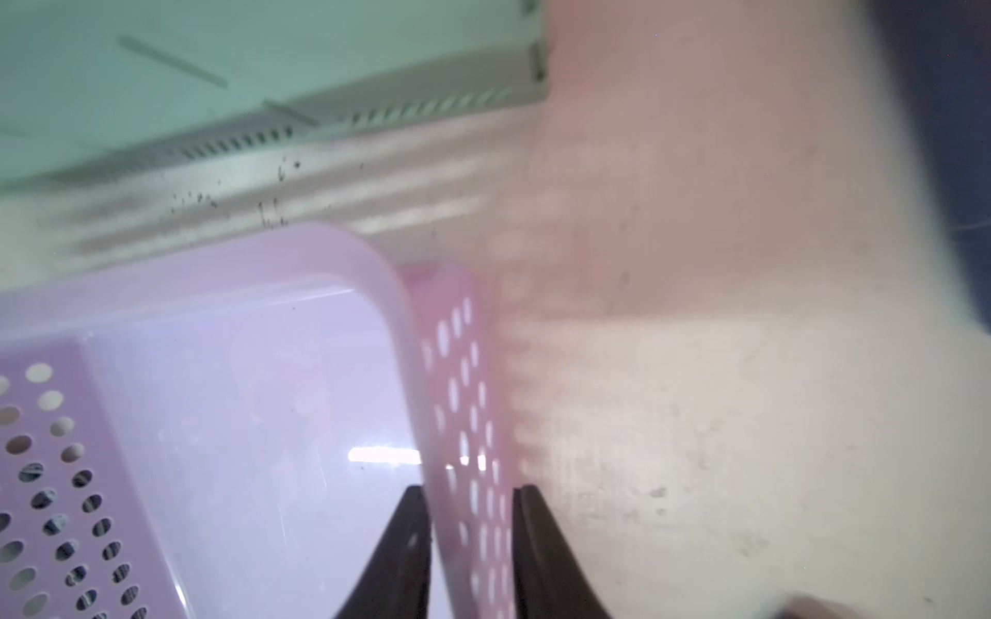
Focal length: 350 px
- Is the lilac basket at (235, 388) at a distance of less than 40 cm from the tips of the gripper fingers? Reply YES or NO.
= YES
